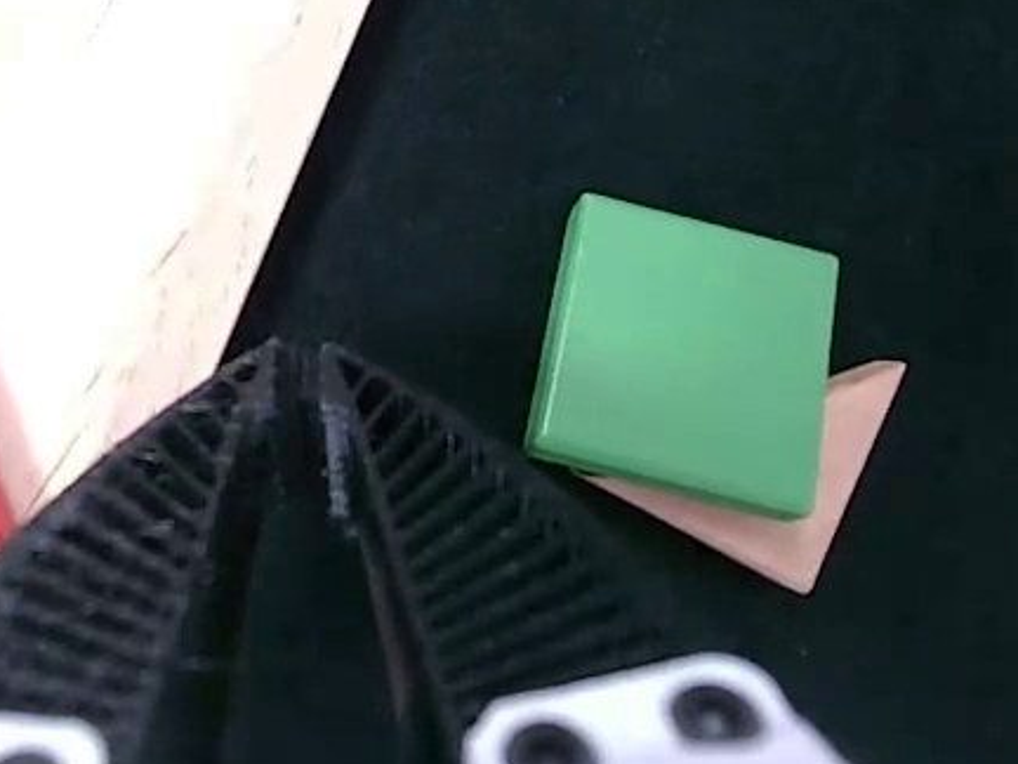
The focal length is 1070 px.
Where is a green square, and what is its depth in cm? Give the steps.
Pixel: (689, 352)
Opposite edges: (547, 323), (825, 390)
Apparent size = sqrt((825 - 547)**2 + (390 - 323)**2) = 286 px
Actual size ~ 3.6 cm
Distance from the camera = focal length * actual size / apparent size = 1070 * 3.6 / 286 = 13.5 cm
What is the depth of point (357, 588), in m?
0.139
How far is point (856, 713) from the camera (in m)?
0.149
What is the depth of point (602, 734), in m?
0.075
